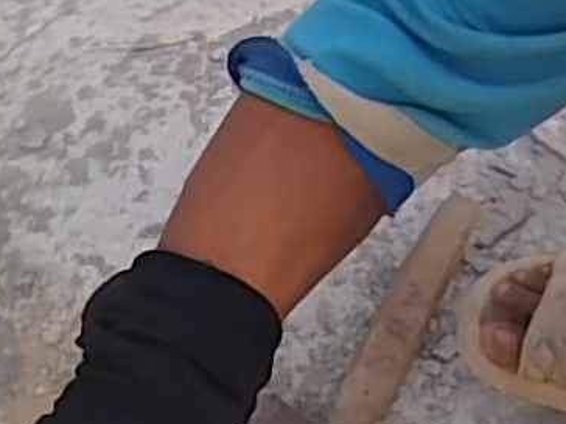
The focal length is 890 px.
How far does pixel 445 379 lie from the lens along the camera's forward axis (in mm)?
644

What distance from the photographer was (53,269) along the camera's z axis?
0.681 meters

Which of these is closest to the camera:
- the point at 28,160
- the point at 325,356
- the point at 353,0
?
the point at 353,0

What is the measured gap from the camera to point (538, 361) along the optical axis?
24.23 inches

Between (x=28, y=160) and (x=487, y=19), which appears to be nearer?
(x=487, y=19)

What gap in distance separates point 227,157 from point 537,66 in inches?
5.19

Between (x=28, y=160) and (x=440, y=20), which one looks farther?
(x=28, y=160)

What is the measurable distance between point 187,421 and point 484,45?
18.1 centimetres

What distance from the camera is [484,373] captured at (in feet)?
2.125

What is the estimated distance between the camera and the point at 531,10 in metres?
0.325

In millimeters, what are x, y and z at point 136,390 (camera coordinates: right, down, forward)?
(-55, 67, 333)

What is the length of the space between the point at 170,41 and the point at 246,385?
0.550m

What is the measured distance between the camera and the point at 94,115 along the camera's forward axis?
78.6 centimetres

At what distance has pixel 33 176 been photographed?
74.6 cm

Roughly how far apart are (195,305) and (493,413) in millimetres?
349

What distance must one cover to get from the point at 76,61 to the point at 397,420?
44.1 cm

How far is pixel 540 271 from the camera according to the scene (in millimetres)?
658

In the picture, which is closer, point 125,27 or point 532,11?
point 532,11

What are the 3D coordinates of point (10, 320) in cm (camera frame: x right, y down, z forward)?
(-20.3, 8.1, 65.6)

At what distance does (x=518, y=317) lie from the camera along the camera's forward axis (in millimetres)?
641

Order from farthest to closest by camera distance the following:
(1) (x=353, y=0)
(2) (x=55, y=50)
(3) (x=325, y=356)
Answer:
(2) (x=55, y=50) > (3) (x=325, y=356) > (1) (x=353, y=0)

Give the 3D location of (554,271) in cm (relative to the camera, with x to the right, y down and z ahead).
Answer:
(19.1, 4.1, 64.8)

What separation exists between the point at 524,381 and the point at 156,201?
31.0 centimetres
